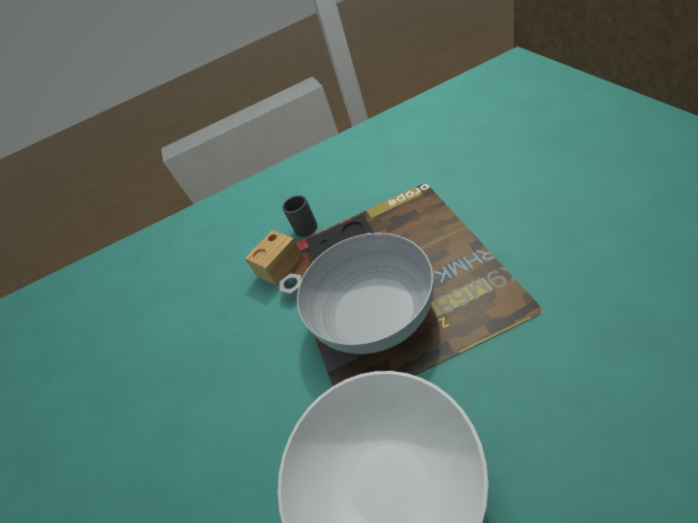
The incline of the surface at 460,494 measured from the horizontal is 41°.
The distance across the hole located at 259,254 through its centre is 0.02m.
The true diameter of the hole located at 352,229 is 0.03m.
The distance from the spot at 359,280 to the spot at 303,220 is 0.14m.
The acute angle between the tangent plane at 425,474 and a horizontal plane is 3°.
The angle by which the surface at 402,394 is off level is 55°.
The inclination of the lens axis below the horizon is 45°.
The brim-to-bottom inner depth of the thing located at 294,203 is 0.05m.
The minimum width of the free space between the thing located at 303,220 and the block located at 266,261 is 0.03m.
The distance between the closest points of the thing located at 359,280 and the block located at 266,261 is 0.08m.
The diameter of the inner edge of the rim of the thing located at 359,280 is 0.16m.
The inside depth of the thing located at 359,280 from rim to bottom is 0.06m.
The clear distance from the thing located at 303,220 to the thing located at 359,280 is 0.11m.
